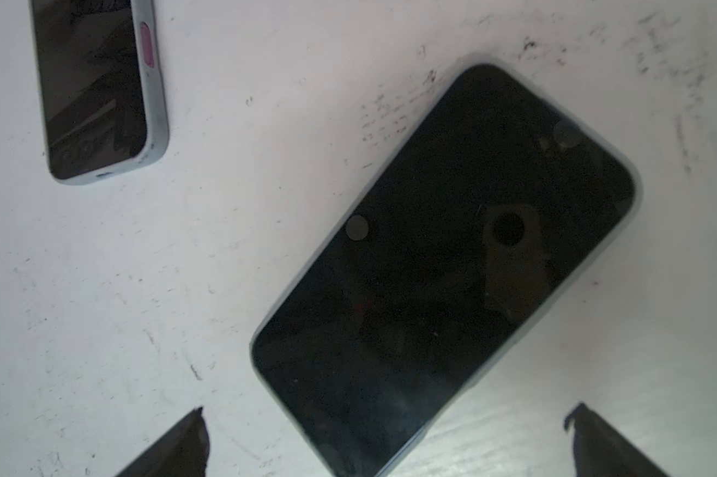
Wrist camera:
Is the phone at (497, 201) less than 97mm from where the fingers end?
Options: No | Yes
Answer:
Yes
